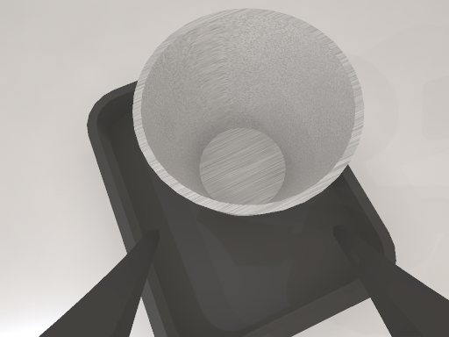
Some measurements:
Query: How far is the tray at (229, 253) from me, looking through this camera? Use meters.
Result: 0.173 m
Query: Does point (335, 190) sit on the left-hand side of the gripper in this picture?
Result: no
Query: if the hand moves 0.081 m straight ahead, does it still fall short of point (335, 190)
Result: no
